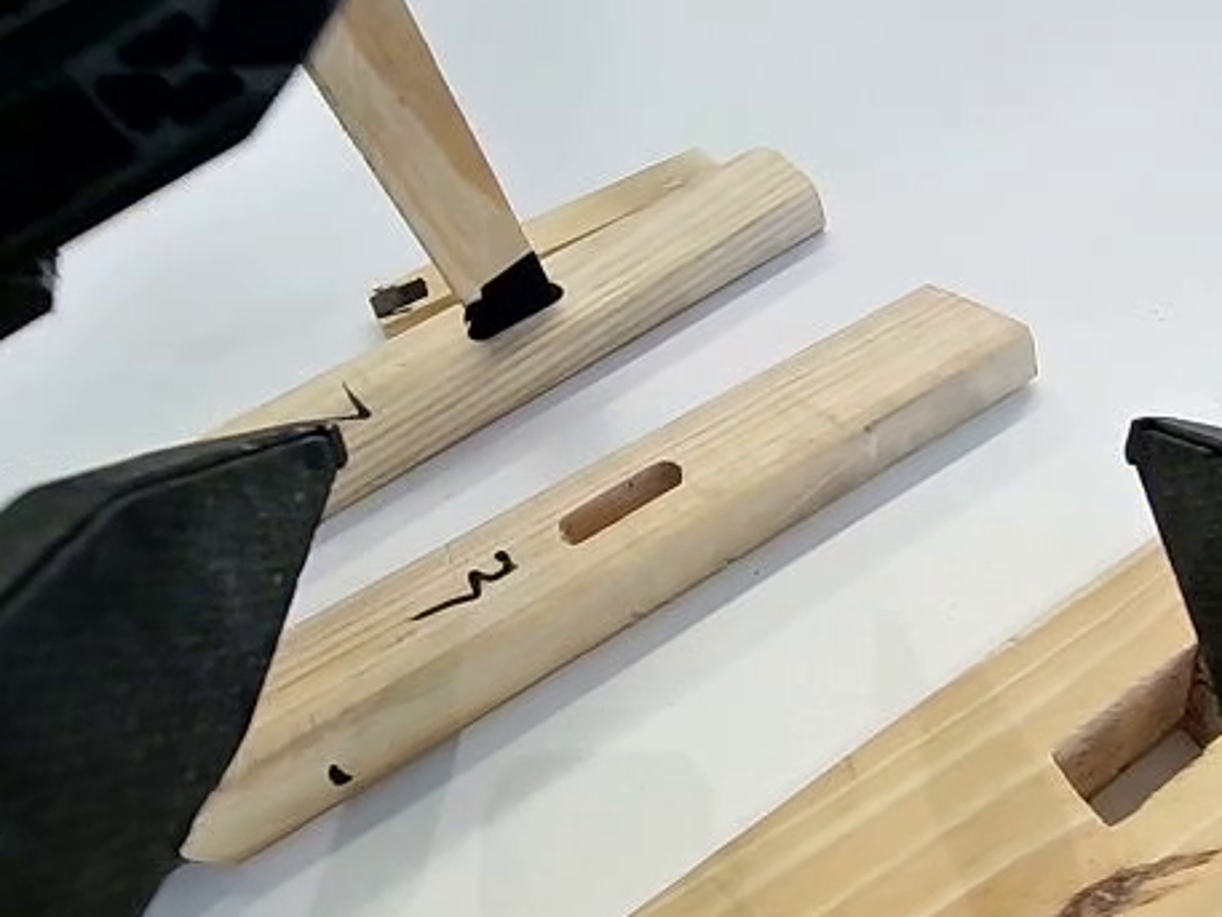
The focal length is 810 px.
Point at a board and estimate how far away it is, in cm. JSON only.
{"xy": [431, 645], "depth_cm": 17.5}
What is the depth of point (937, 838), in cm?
12.9
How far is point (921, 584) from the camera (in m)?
0.190
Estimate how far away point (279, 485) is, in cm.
8.5
